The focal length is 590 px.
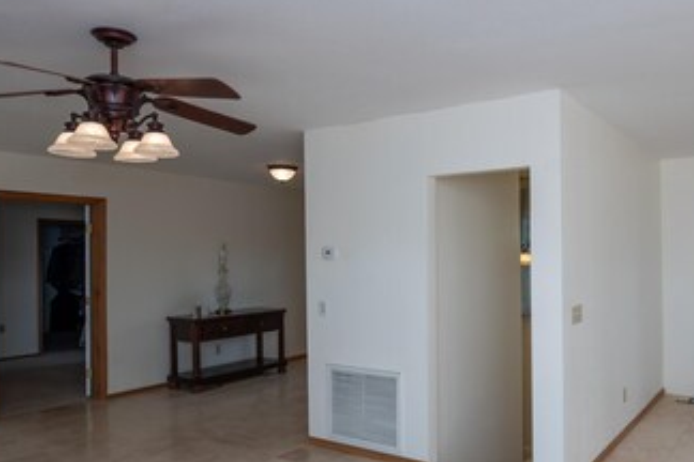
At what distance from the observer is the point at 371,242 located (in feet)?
14.4

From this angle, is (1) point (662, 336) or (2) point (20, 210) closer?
(1) point (662, 336)

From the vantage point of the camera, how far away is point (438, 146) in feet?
13.1

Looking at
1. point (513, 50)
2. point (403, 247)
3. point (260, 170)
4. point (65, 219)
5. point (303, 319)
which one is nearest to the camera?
point (513, 50)

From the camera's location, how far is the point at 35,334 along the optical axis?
1000cm

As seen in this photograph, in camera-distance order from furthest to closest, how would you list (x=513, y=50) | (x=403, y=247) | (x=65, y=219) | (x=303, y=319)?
(x=65, y=219) > (x=303, y=319) > (x=403, y=247) > (x=513, y=50)

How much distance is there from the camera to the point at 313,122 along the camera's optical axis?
4.55m

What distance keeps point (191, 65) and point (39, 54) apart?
2.22 feet

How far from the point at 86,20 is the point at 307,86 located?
3.87ft

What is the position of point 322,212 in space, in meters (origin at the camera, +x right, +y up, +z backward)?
(-0.15, 0.12, -4.70)

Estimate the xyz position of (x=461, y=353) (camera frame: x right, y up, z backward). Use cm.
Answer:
(91, -97, -445)

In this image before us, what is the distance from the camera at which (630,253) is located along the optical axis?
4.62 meters

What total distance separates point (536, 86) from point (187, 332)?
16.4ft

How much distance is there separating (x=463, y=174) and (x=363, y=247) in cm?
96

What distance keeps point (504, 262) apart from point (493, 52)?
2656 mm

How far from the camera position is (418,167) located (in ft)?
13.5

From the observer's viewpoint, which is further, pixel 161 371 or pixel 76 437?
pixel 161 371

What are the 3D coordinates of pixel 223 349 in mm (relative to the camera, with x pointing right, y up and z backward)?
(-1493, -1537, -7717)

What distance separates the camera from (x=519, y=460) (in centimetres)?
521

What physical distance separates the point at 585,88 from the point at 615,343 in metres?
1.98

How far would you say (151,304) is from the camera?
7190 millimetres

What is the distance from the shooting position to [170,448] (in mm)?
4813
